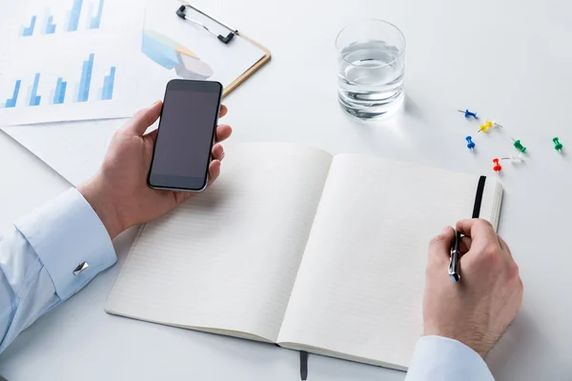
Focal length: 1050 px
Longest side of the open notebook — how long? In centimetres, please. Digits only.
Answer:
39.2
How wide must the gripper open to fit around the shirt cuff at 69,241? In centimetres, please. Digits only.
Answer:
9.2
